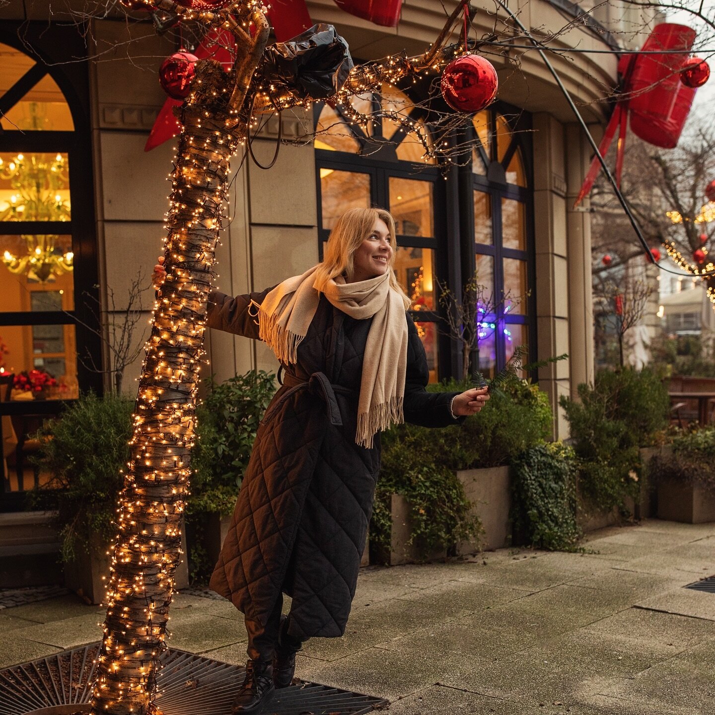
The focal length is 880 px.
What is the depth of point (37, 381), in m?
7.480
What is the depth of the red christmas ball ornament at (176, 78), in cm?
569.9
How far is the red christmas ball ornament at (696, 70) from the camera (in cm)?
747.3
